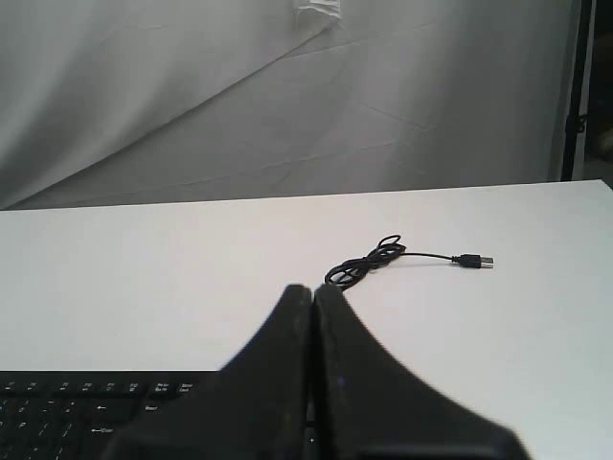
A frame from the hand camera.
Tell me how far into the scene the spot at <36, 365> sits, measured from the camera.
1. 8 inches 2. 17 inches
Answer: 2. 17 inches
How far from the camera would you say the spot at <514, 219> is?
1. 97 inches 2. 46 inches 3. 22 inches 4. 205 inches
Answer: 3. 22 inches
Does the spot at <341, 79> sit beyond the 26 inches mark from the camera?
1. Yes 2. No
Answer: 1. Yes
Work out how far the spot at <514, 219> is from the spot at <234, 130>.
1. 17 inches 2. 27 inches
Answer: 2. 27 inches
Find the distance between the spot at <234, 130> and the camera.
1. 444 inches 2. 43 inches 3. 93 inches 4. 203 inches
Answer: 2. 43 inches
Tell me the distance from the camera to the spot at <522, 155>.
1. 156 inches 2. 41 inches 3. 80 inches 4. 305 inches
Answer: 2. 41 inches
